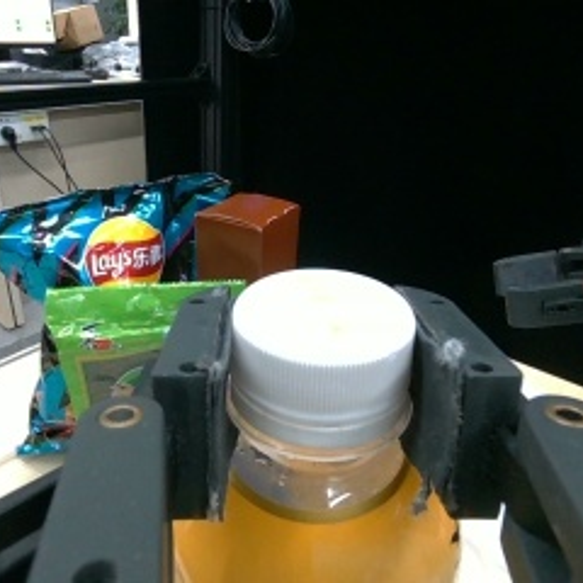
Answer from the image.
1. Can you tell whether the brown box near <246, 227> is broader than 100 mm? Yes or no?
no
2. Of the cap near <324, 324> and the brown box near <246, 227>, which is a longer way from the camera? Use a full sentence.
Of the cap near <324, 324> and the brown box near <246, 227>, the one farther from the camera is the brown box.
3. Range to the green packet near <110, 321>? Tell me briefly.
The green packet near <110, 321> sits 31.1 cm from the camera.
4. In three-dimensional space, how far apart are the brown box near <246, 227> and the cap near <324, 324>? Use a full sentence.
The distance of the brown box near <246, 227> from the cap near <324, 324> is about 23.4 cm.
